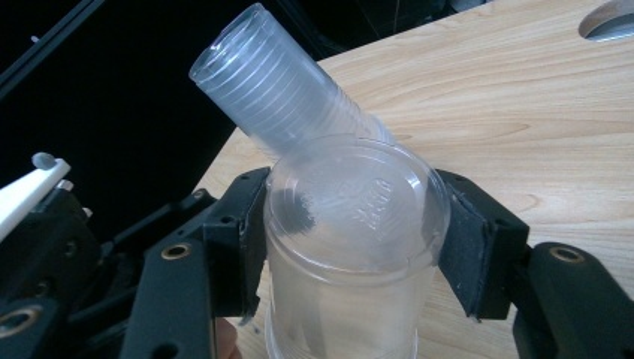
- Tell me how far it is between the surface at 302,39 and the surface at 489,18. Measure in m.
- around 1.283m
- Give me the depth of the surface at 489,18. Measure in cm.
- around 34.1cm
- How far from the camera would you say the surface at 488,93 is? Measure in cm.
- around 28.3cm
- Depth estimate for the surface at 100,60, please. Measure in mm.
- around 995mm
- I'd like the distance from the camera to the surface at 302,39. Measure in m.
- around 1.506m
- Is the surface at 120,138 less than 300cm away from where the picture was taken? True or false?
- true
